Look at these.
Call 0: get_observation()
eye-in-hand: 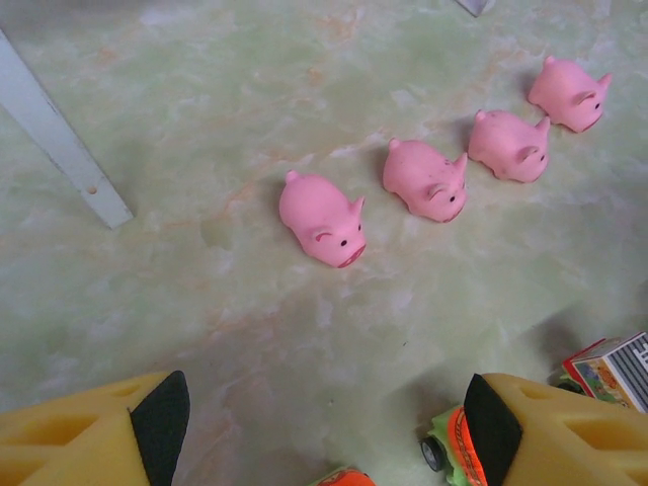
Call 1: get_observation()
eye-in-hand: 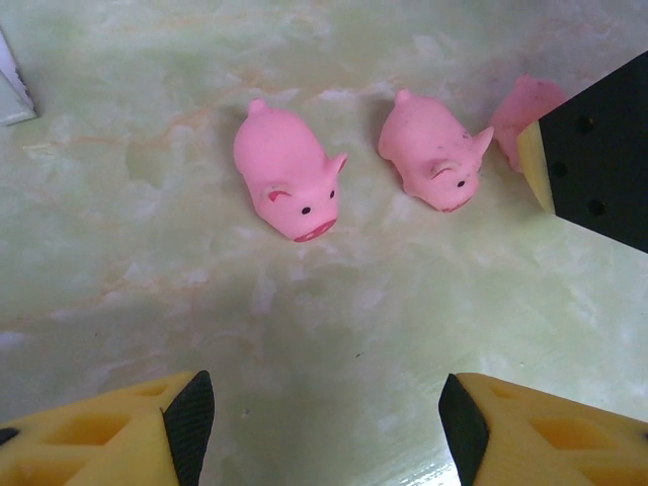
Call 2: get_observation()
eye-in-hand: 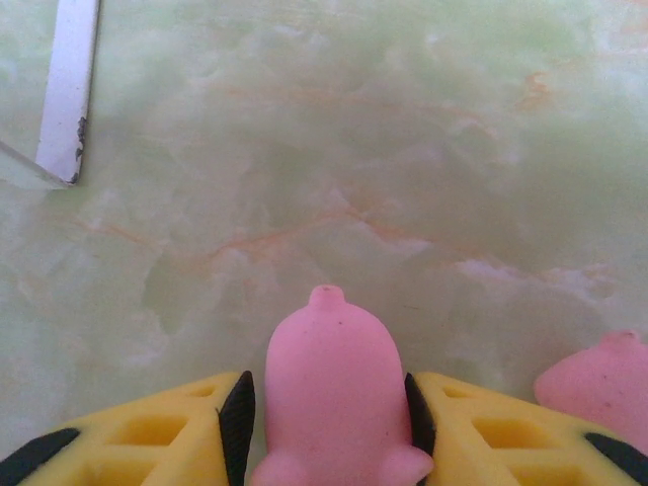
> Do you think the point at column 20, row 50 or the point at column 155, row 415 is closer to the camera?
the point at column 155, row 415
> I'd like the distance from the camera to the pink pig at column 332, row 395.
about 0.074 m
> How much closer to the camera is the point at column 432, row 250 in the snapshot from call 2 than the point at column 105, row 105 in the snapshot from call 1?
0.041 m
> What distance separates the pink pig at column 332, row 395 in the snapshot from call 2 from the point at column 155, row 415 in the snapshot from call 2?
about 0.032 m
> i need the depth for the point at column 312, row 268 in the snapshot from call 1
about 0.149 m
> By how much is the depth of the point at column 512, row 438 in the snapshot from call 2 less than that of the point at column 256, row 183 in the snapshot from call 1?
0.062 m
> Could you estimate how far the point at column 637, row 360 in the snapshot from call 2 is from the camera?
about 0.079 m
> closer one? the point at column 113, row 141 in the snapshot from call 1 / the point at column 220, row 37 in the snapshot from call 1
the point at column 113, row 141 in the snapshot from call 1
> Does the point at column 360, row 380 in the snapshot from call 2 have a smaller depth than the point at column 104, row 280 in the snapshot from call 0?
yes
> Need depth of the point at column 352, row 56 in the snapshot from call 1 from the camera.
about 0.181 m
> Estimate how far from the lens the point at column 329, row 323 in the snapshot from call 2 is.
about 0.079 m
